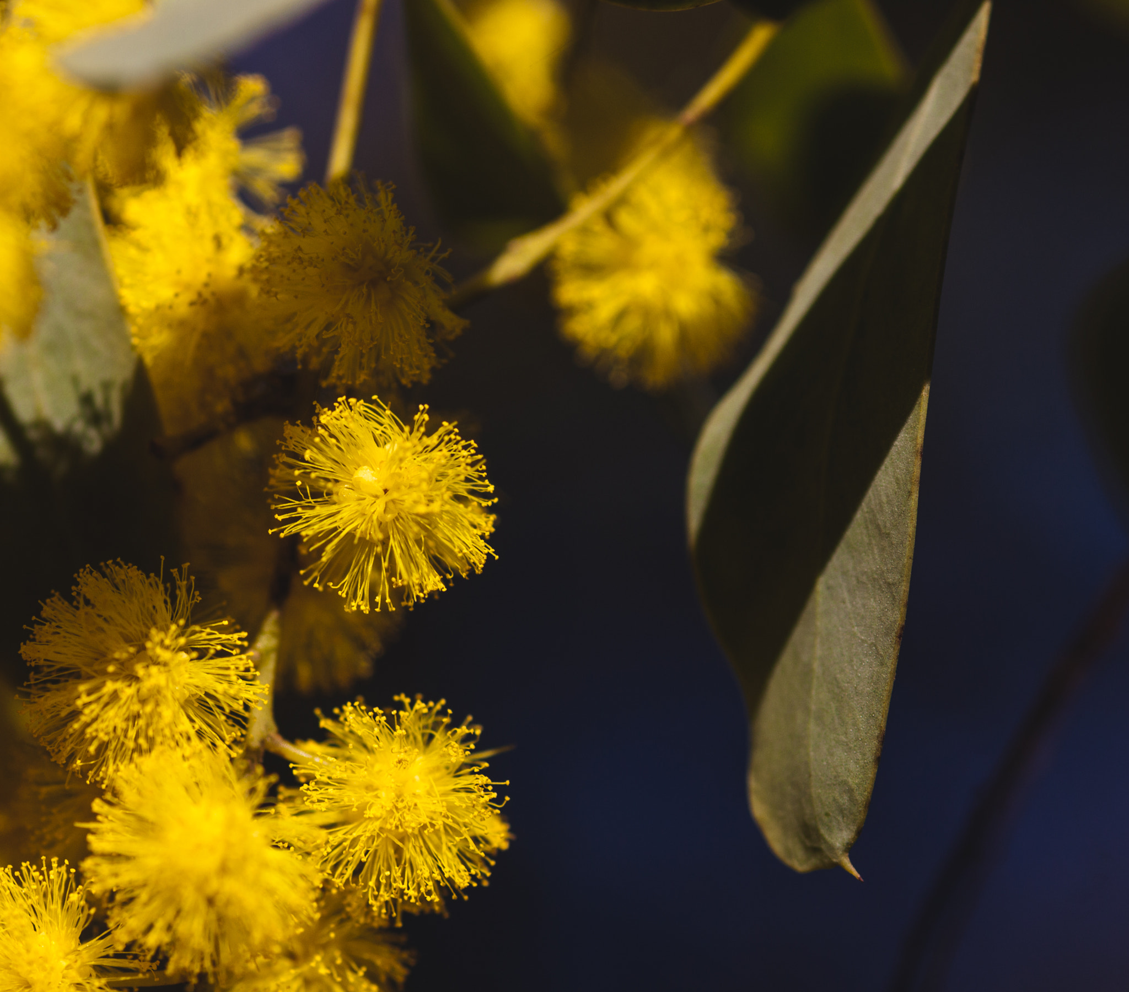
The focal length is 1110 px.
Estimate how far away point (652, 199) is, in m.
0.069
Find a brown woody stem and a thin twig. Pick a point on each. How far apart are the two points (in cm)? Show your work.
Brown woody stem: pixel (267, 677), depth ≈ 4.7 cm
Thin twig: pixel (619, 183), depth ≈ 5.6 cm
Offset in the image plane ≈ 2.8 cm
Depth offset = 5.6 − 4.7 = 0.9 cm
Distance = √(offset in the image plane² + depth offset²) = √(2.8² + 0.9²) = 2.9 cm
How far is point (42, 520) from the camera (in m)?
0.047
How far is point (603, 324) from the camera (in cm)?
6.8
